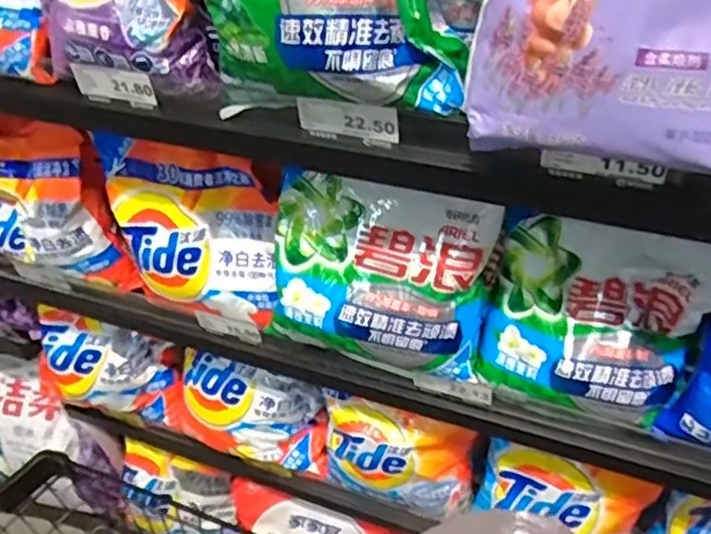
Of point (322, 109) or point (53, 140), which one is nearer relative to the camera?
point (322, 109)

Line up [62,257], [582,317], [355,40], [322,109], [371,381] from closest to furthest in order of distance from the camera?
[355,40] < [322,109] < [582,317] < [371,381] < [62,257]

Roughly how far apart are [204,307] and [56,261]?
215 millimetres

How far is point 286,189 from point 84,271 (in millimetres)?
346

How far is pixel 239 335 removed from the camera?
829mm

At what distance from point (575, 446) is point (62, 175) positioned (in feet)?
2.25

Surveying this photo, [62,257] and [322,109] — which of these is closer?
[322,109]

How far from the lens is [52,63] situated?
2.189 feet

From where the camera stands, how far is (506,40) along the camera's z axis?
0.42 metres

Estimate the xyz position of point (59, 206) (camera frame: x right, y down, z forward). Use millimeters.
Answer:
(-362, -74, 814)

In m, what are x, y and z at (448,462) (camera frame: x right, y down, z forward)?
(0.125, 0.263, 0.874)

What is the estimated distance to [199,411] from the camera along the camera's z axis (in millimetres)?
1025

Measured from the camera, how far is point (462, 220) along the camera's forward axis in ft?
2.08

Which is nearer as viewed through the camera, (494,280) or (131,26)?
(131,26)

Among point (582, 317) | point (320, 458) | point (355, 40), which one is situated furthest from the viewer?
point (320, 458)

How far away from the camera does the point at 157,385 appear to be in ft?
3.55

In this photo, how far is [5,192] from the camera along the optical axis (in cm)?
86.6

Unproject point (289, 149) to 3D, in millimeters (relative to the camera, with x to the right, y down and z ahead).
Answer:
(-60, -106, 591)

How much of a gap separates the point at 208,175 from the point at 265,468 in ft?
1.67

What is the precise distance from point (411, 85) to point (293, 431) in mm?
660

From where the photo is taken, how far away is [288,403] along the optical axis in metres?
0.96

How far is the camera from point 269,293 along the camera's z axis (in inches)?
30.63

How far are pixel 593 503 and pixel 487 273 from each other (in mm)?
338
